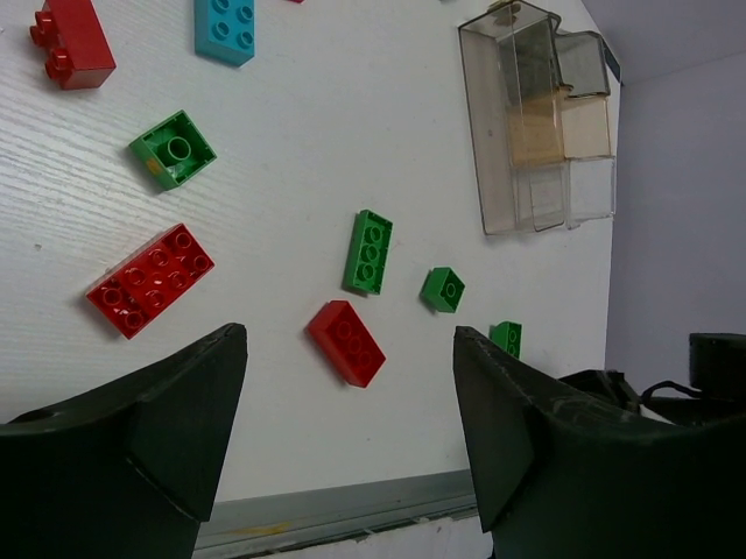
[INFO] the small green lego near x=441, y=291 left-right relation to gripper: Right.
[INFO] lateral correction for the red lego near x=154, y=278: 11 cm to the left.
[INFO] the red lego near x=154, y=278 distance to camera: 25 cm.
